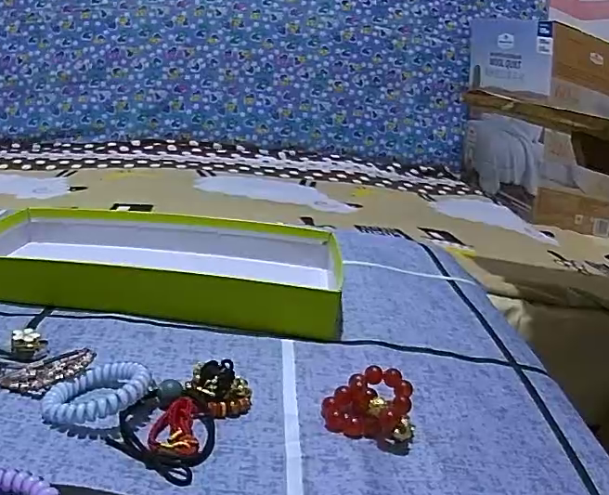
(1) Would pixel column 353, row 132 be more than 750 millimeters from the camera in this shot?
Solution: Yes
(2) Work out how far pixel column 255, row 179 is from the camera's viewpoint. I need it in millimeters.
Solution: 1313 millimeters
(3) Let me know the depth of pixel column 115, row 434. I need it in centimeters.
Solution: 23.1 centimeters
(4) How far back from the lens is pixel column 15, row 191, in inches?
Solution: 40.0 inches
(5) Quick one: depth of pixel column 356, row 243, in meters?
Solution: 0.592 meters
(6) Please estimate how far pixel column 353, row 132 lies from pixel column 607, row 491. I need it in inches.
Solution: 58.7 inches
